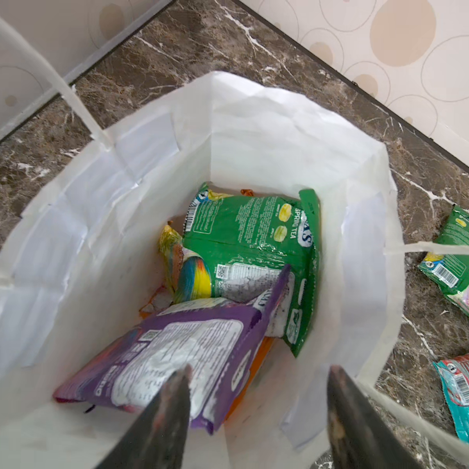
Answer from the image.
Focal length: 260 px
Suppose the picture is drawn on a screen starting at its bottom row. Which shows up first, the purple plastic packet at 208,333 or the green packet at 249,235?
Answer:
the purple plastic packet
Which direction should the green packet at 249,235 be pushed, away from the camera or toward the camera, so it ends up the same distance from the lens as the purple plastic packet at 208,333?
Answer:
toward the camera
